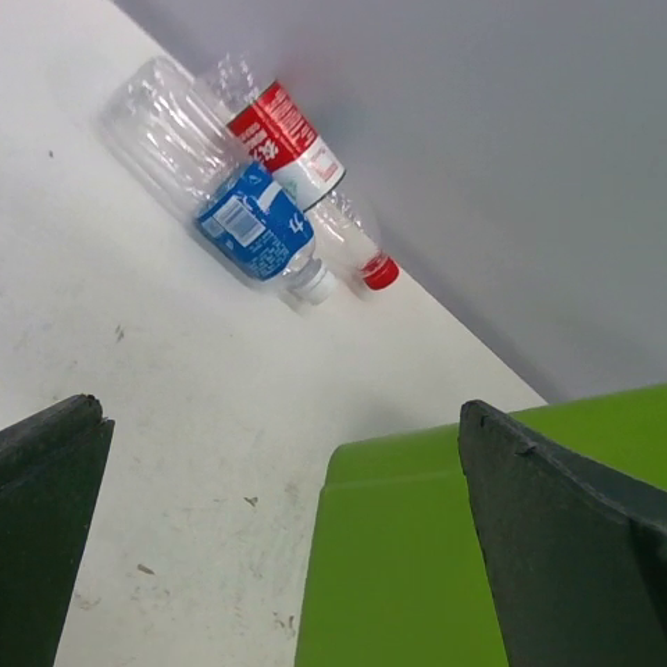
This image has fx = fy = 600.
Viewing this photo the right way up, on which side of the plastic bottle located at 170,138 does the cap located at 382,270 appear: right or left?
Right
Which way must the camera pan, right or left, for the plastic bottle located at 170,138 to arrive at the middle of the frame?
Left
